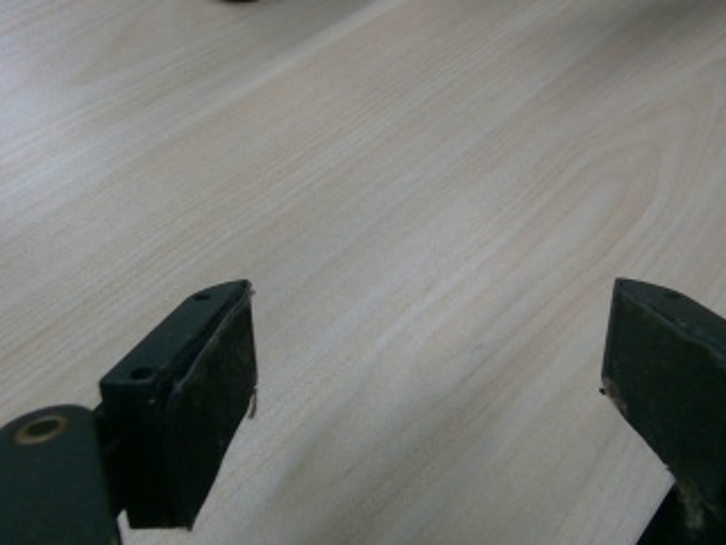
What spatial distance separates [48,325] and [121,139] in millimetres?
74

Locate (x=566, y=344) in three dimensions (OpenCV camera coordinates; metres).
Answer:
(0.059, 0.021, 0.140)

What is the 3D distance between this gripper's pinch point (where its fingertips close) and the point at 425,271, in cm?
4.1

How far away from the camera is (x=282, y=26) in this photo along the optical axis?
219mm

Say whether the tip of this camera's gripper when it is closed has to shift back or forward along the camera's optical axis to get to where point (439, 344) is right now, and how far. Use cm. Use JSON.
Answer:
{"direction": "forward", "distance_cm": 2.8}

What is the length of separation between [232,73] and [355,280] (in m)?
0.110

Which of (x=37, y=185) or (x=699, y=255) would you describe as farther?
(x=37, y=185)

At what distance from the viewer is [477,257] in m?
0.155

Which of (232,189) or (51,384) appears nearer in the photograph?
(51,384)

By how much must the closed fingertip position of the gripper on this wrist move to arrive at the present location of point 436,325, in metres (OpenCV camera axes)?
(0.005, 0.008, 0.031)

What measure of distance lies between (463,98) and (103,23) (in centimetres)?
16.2

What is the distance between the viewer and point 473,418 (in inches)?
5.12

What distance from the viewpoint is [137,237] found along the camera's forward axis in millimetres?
162

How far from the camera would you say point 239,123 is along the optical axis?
0.188 metres

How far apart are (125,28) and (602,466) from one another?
0.811ft

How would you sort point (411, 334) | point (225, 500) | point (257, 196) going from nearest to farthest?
point (225, 500)
point (411, 334)
point (257, 196)

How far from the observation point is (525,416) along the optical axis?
0.130 m

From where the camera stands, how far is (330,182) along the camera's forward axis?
0.172m

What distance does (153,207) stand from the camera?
16.8 centimetres

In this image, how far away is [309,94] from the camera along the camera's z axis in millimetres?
196

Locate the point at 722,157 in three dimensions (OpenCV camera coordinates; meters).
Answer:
(0.135, -0.043, 0.175)

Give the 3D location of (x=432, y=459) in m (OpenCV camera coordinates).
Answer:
(0.018, 0.048, 0.125)

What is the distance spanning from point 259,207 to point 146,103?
0.071 metres

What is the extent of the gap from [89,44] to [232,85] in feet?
0.227

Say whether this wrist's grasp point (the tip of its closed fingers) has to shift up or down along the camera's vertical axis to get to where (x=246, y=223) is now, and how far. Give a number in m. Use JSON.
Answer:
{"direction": "up", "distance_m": 0.024}

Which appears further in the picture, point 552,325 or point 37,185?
point 37,185

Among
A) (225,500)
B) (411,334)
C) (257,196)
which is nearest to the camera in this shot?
(225,500)
